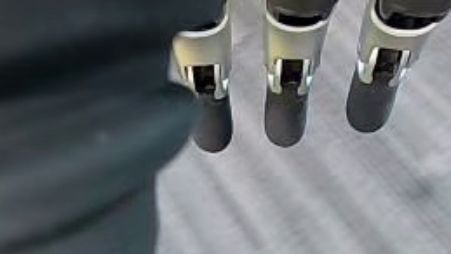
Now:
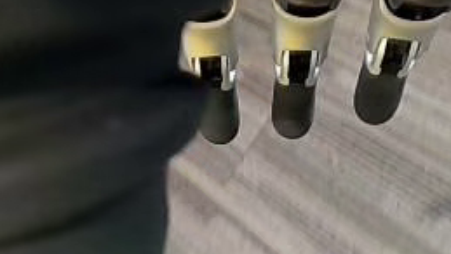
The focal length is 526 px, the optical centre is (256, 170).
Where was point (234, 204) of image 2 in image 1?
hidden
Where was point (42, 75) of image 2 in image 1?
on the gripper
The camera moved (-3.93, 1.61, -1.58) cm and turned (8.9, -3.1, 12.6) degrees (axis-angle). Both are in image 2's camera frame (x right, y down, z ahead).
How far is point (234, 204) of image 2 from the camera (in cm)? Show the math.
In image 1: hidden, so can't triangulate
Estimated depth ≈ 75.4 cm
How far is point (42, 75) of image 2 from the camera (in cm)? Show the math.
In image 1: it moves with the camera, so can't triangulate
Estimated depth ≈ 4.7 cm
